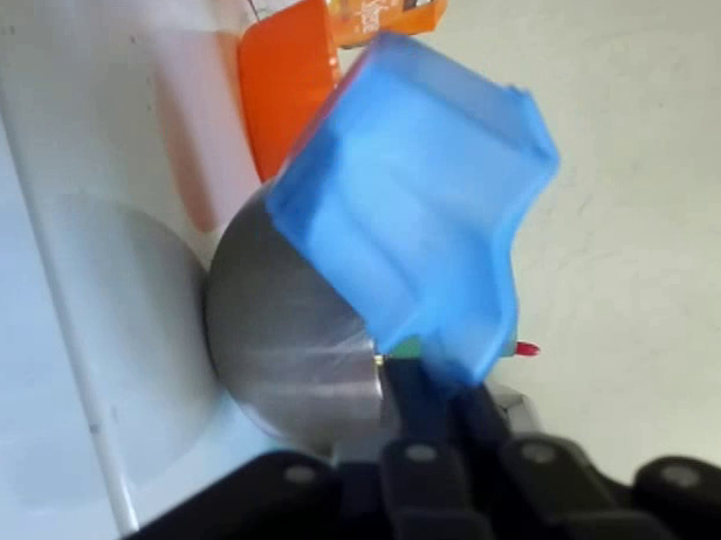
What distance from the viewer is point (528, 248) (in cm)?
85.4

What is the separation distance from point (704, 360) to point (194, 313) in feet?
2.31

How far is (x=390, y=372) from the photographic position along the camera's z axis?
0.530ft

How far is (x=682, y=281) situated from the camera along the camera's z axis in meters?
0.86

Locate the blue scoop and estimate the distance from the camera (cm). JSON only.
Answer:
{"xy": [417, 181], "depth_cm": 16.2}

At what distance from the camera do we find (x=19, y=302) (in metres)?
0.17

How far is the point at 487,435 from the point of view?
5.38 inches

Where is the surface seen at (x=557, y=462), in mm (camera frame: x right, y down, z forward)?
(28, 28, 128)

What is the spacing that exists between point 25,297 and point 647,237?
29.85 inches

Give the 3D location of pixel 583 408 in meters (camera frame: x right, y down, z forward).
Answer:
(0.223, 0.142, 0.893)

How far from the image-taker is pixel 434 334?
6.33 inches

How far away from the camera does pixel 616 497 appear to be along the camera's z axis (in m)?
0.12

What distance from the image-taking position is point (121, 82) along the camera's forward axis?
0.26 m

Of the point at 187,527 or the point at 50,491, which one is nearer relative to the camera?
the point at 187,527

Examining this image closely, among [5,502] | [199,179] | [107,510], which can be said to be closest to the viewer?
[5,502]

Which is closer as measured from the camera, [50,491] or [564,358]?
[50,491]

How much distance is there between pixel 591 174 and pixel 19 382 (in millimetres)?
735

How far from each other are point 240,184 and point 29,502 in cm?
26.1
